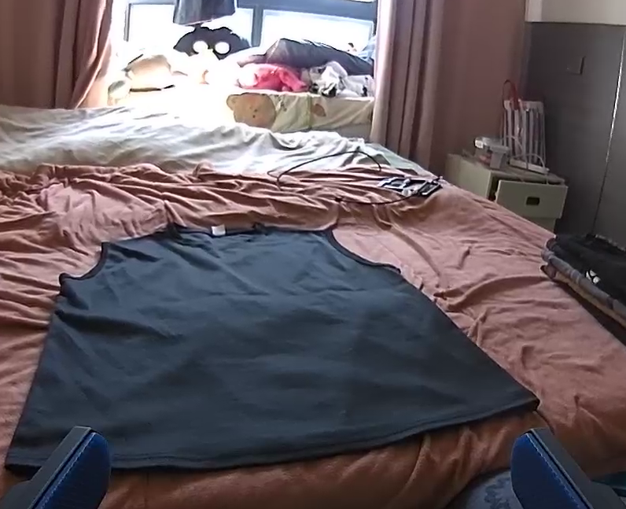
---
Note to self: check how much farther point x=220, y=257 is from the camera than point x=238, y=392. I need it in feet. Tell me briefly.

Just about 1.1 feet.

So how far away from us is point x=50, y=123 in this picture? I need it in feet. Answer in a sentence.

It's about 4.6 feet away.

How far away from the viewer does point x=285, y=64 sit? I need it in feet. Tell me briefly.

6.9 feet.

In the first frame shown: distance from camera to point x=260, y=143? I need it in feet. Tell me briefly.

About 5.2 feet.

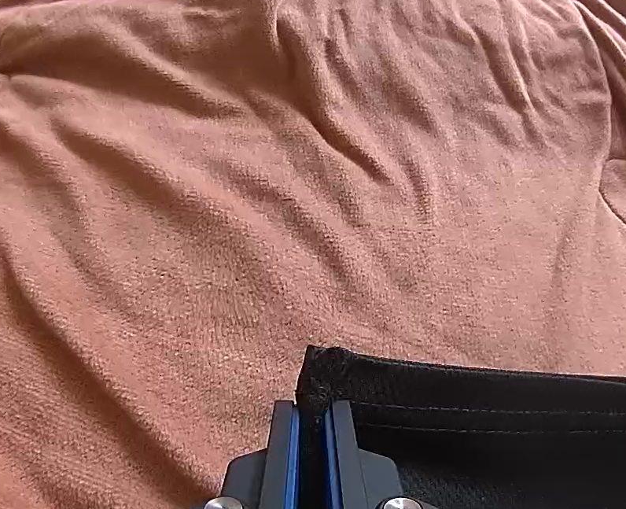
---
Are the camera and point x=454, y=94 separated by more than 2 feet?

no

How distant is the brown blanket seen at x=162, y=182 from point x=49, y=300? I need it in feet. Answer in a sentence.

I get 0.2 feet.

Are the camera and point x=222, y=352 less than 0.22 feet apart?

no

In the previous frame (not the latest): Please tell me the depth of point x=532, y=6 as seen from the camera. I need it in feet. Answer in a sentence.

The camera is 6.5 feet from point x=532, y=6.

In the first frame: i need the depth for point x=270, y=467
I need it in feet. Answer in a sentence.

Its depth is about 1.2 feet.

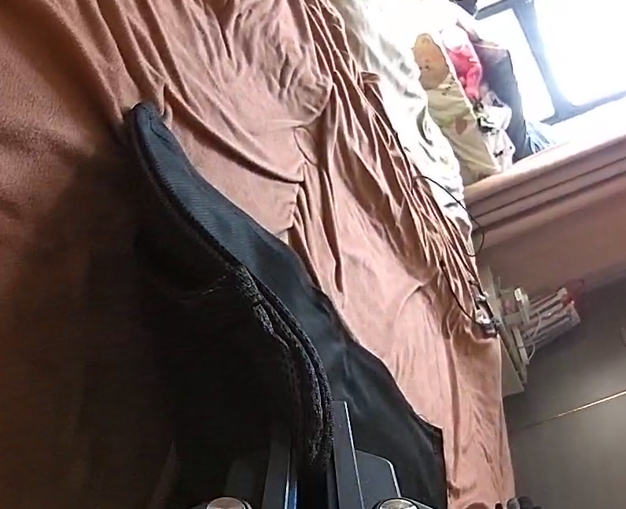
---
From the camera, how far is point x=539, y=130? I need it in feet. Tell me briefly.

About 7.1 feet from the camera.

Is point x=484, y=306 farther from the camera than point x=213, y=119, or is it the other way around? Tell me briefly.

Point x=484, y=306, by depth.

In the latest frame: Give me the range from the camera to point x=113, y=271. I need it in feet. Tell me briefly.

Close to 0.8 feet.

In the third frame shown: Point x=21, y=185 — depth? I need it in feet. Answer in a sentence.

Its depth is about 0.7 feet.

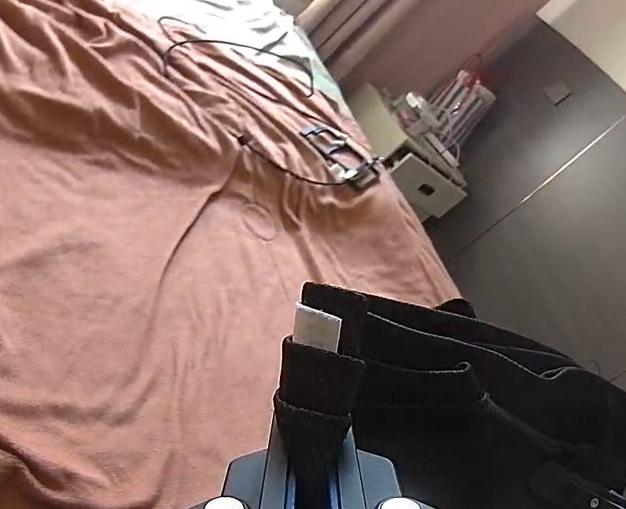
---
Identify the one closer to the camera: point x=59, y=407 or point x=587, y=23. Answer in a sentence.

The nearer one is point x=59, y=407.

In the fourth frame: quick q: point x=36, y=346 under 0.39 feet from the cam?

no

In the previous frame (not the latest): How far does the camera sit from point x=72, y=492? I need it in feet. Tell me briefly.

Looks like 0.5 feet.

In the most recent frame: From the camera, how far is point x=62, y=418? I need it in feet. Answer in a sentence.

The camera is 0.9 feet from point x=62, y=418.

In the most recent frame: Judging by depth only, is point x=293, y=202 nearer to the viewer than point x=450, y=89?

yes

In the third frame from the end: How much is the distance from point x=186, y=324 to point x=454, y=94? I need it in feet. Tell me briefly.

0.6 feet

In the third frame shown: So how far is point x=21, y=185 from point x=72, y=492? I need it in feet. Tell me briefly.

Roughly 0.5 feet in a straight line.

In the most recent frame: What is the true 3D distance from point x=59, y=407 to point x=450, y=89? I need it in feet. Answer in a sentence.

I get 5.9 feet.

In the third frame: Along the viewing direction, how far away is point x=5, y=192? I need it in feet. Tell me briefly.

0.7 feet from the camera.

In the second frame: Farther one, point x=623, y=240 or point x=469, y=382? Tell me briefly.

Probably point x=623, y=240.

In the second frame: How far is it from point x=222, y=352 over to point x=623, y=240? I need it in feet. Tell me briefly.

Roughly 0.6 feet in a straight line.

